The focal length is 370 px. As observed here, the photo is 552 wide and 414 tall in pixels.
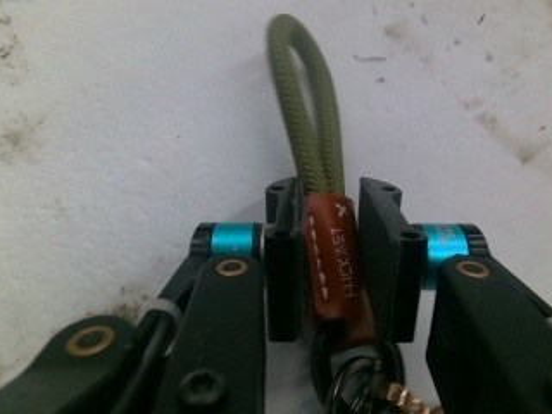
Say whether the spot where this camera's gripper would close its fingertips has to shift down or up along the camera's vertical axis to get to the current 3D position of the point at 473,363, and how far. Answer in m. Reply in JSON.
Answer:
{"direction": "down", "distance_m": 0.018}

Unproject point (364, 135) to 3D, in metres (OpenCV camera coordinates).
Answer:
(0.031, -0.025, 0.127)

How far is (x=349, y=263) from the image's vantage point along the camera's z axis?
0.09 m

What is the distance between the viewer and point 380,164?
0.12 m

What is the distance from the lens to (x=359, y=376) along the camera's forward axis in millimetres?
83

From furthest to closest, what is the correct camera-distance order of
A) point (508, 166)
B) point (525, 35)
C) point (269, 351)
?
point (525, 35) → point (508, 166) → point (269, 351)

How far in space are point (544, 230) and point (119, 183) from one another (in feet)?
0.44

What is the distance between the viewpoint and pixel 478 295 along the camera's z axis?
0.06 meters

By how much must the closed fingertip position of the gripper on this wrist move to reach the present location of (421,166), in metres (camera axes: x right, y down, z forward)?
(0.032, -0.020, 0.011)

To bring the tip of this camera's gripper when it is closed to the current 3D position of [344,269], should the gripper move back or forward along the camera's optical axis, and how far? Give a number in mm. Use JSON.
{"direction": "back", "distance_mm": 23}

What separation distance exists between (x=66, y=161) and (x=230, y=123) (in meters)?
0.05

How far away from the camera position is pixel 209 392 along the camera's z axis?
4.7 cm

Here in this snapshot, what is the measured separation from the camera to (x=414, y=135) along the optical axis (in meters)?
0.13

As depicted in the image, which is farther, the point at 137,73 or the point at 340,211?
the point at 137,73

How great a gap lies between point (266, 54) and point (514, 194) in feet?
0.31

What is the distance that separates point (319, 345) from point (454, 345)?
0.103ft

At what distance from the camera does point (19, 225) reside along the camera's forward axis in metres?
0.11

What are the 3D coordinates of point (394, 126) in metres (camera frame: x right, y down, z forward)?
(0.042, -0.028, 0.129)

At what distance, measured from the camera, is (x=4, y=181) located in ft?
0.39

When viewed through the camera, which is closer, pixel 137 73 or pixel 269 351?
pixel 269 351

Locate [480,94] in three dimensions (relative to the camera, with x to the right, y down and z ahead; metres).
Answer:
(0.077, -0.042, 0.135)

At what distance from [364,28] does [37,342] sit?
0.15 meters

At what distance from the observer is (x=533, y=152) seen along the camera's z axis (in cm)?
12.6

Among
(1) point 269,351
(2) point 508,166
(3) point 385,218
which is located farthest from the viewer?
(2) point 508,166

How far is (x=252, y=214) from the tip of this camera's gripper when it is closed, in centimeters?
2.4

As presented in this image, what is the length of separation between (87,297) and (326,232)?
6.8 cm

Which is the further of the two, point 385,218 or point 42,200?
point 42,200
